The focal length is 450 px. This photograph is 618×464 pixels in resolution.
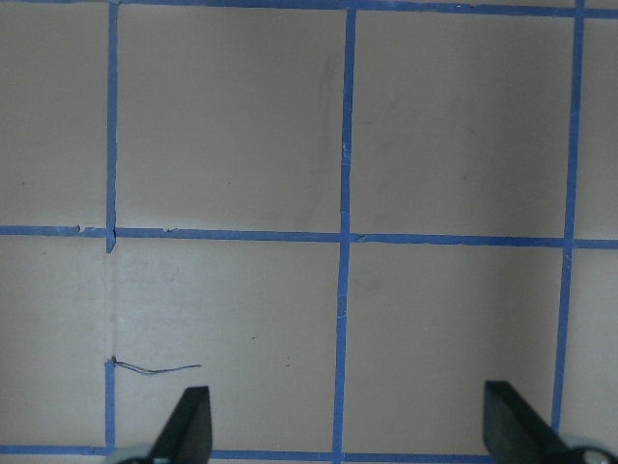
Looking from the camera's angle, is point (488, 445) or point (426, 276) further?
point (426, 276)

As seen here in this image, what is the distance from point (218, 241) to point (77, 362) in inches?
7.90

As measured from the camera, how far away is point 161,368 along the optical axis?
0.483 m

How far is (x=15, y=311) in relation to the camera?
1.567ft

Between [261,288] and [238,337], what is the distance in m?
0.059

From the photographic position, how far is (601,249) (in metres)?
0.480

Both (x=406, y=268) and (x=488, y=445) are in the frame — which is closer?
(x=488, y=445)

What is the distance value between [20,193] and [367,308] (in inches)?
15.17

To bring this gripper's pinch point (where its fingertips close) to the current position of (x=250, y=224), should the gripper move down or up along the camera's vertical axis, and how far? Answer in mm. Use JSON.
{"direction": "up", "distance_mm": 65}

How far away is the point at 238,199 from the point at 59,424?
31.3 cm

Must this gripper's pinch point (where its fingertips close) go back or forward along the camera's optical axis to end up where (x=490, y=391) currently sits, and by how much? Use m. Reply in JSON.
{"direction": "back", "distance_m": 0.018}

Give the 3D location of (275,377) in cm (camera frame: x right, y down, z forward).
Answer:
(-3.8, 15.7, 48.4)

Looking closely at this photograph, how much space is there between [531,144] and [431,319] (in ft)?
0.698

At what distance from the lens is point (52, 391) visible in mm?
483

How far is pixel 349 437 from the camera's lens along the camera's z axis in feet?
1.604

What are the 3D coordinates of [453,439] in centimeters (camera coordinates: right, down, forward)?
(15.6, 22.6, 49.0)

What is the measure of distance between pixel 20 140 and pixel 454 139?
0.453 m

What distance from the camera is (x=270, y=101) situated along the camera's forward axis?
46.7 cm

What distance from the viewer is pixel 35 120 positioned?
0.466 metres

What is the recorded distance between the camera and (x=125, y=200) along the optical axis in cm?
47.2

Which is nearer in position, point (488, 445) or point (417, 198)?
point (488, 445)

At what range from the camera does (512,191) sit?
0.475 m

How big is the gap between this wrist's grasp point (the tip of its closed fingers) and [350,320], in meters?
0.325

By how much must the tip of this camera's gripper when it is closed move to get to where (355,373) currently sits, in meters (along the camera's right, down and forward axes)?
(0.037, 0.095, 0.325)

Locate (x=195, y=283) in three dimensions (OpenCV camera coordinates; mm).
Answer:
(-123, 55, 478)
